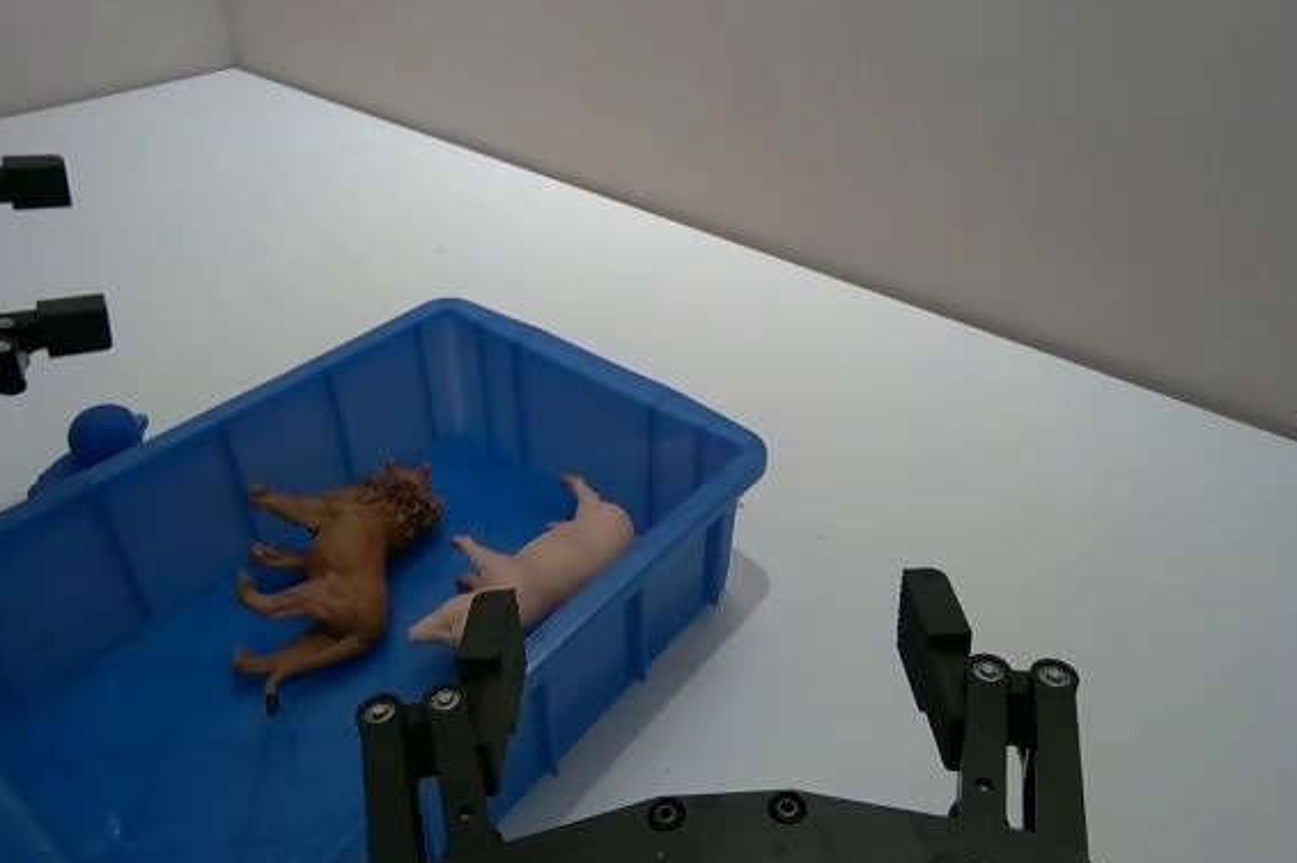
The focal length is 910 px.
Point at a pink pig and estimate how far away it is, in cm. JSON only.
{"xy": [579, 547], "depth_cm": 34.3}
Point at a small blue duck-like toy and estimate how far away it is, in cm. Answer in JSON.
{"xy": [104, 430], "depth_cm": 37.4}
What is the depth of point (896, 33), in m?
0.509
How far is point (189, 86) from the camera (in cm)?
83.9
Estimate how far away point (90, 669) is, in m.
0.321
